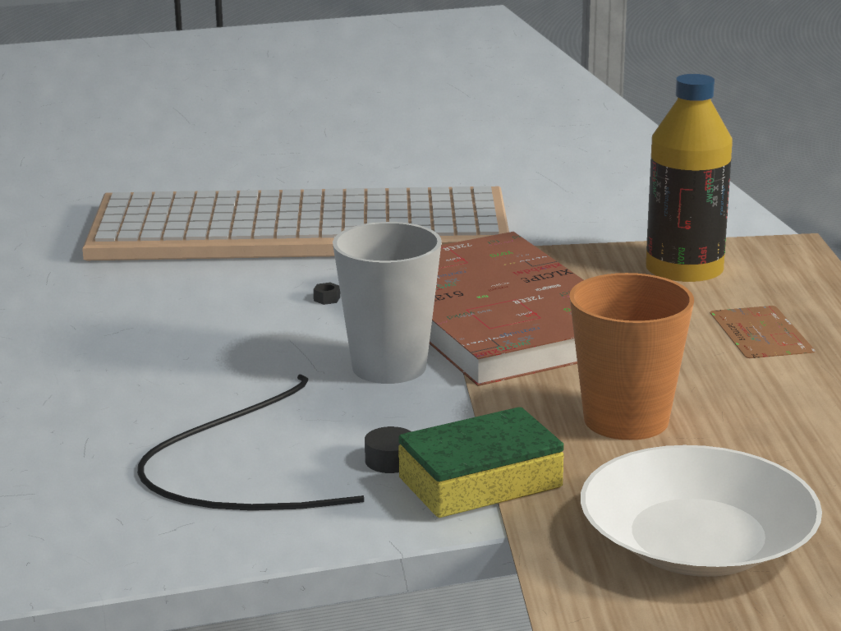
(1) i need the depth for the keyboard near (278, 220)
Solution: About 152cm.
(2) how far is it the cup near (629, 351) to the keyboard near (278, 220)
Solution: About 46cm.
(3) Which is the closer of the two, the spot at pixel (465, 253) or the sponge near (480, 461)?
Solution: The sponge near (480, 461).
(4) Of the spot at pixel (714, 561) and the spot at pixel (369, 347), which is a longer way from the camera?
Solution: The spot at pixel (369, 347).
